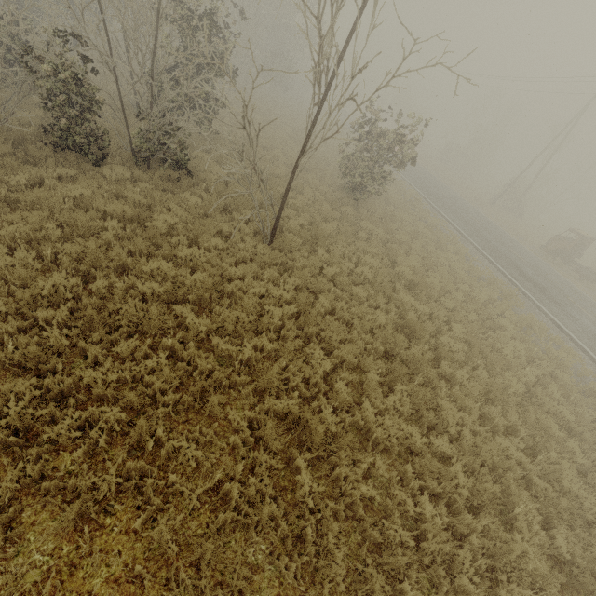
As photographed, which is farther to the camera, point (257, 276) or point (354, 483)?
point (257, 276)

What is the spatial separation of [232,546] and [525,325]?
41.5 feet

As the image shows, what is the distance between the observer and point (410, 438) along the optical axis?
19.5ft

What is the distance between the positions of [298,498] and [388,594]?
1.60 meters

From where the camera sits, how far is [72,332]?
507 cm

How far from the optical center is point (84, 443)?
14.2 feet

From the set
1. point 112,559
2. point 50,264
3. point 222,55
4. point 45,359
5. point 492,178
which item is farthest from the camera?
point 492,178

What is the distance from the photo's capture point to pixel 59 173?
8.65m

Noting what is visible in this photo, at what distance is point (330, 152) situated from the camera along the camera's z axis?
2289 centimetres

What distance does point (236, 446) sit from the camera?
5.02 metres

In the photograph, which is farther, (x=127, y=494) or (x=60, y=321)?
(x=60, y=321)

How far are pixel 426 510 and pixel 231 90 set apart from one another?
3400cm

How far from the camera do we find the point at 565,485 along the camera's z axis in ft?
20.6

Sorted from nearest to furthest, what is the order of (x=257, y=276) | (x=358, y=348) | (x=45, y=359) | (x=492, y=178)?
(x=45, y=359)
(x=358, y=348)
(x=257, y=276)
(x=492, y=178)

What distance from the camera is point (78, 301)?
18.4ft

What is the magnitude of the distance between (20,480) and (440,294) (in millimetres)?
11595

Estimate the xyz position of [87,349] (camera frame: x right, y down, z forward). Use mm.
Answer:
(-3699, 906, 5227)

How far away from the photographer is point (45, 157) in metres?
8.80

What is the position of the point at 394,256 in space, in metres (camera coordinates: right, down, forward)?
(3.97, -1.71, 12.27)

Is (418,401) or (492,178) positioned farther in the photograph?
(492,178)

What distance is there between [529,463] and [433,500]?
3399 millimetres

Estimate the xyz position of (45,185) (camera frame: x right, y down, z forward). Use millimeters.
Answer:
(-6794, -3015, 8008)

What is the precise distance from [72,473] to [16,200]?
7.10m
